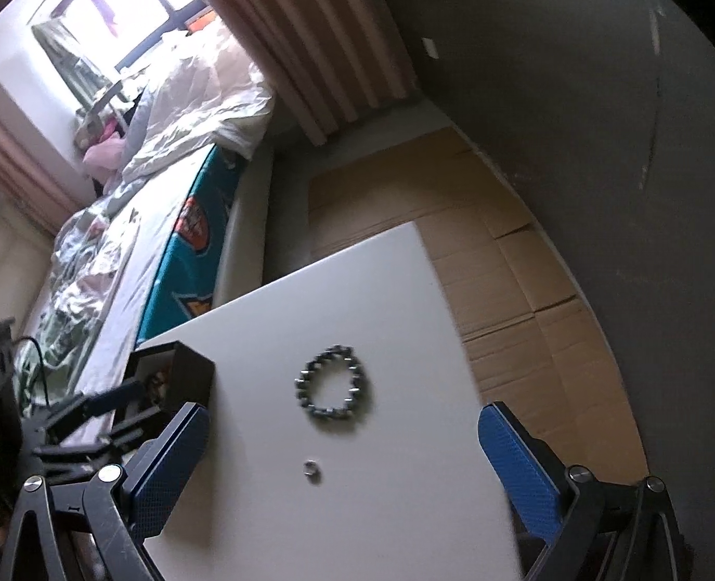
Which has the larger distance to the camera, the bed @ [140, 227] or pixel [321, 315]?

The bed @ [140, 227].

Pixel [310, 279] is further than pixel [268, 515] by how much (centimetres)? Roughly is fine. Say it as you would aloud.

Thirteen centimetres.

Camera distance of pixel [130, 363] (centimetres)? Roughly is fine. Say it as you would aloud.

Thirty-one centimetres.

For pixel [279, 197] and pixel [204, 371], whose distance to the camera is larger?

Pixel [279, 197].

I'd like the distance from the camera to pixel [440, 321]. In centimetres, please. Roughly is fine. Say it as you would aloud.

Twenty-five centimetres.

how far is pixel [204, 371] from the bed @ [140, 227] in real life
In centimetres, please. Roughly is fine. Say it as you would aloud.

Sixty-seven centimetres.

